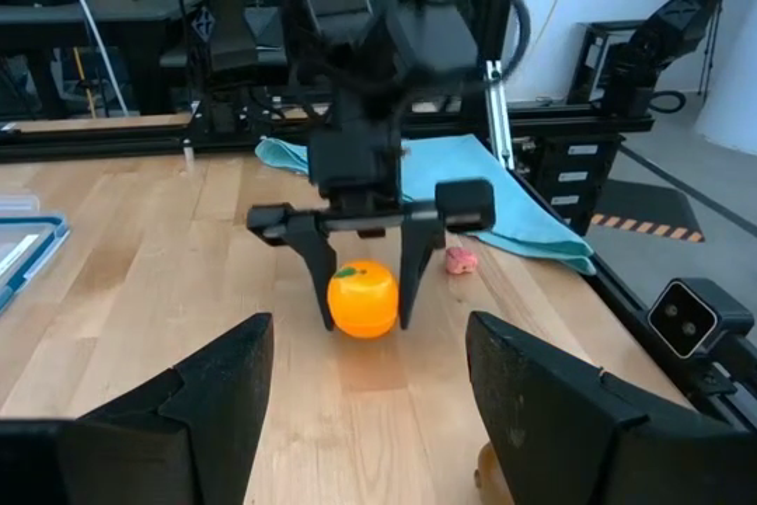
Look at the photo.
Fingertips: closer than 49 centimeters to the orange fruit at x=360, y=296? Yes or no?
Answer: yes
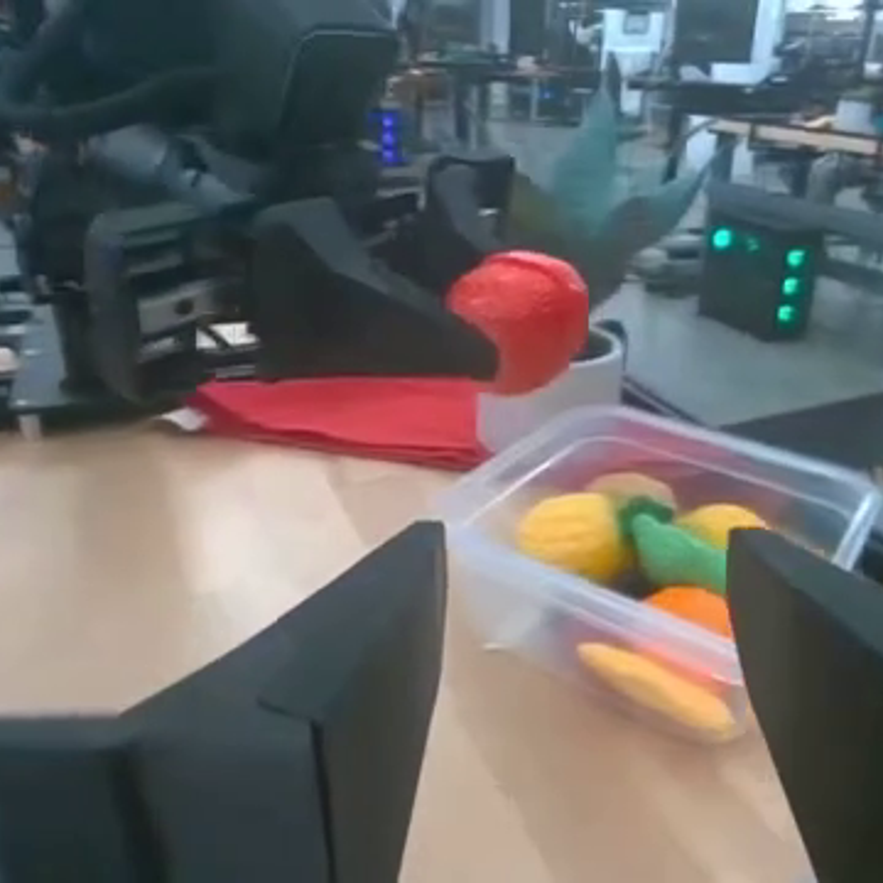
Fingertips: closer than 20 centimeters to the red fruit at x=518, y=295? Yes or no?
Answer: yes
